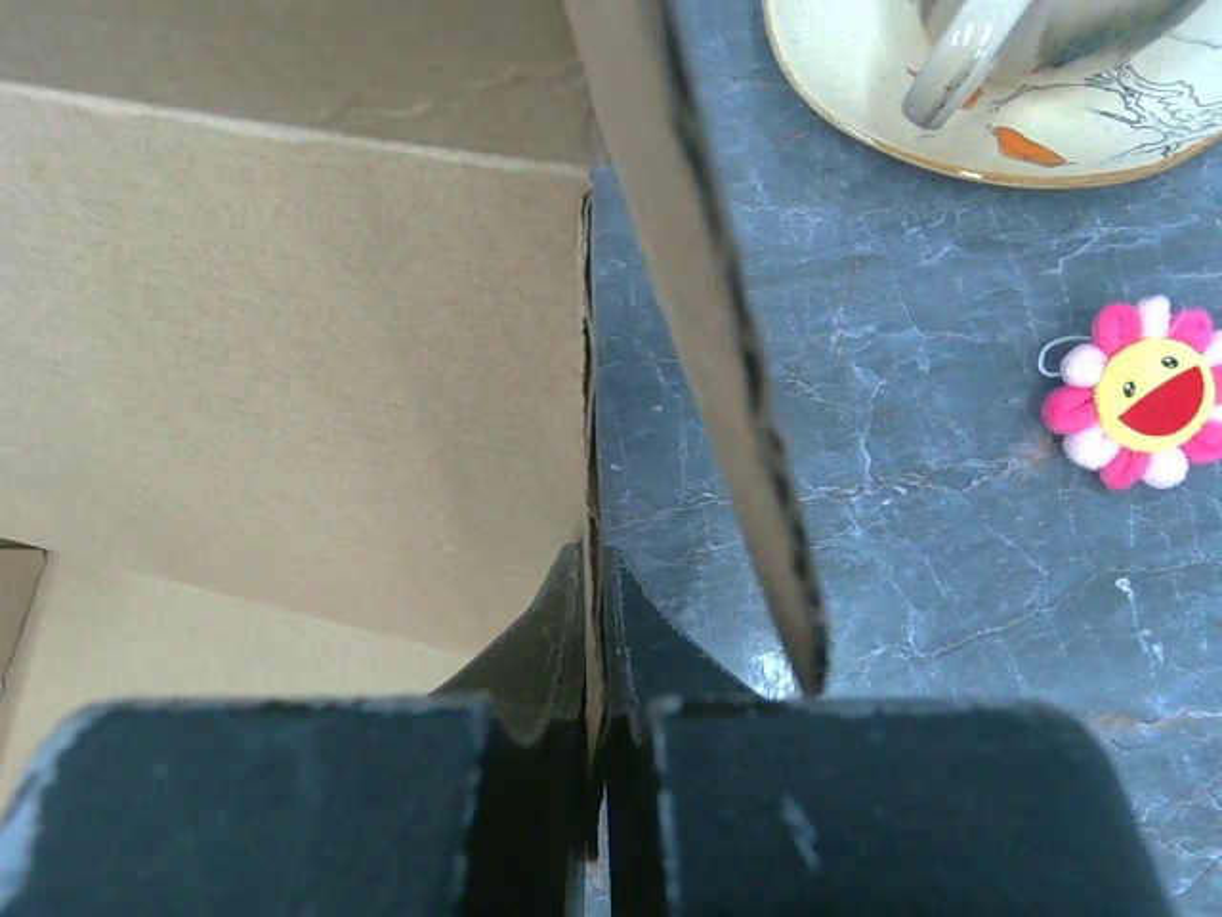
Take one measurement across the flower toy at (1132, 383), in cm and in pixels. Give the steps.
Physical size: about 6.4 cm
Edges: (1132, 304), (1132, 486)
Apparent size = 486 - 304 = 182 px
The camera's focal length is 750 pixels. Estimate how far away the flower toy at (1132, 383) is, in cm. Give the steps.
Distance = focal length * physical size / apparent size = 750 * 6.4 / 182 = 26.4 cm
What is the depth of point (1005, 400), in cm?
28.2
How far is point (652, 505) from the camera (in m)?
0.293
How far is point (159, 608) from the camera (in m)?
0.299
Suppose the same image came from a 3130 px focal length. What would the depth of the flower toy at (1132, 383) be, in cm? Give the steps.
Distance = focal length * physical size / apparent size = 3130 * 6.4 / 182 = 110.1 cm
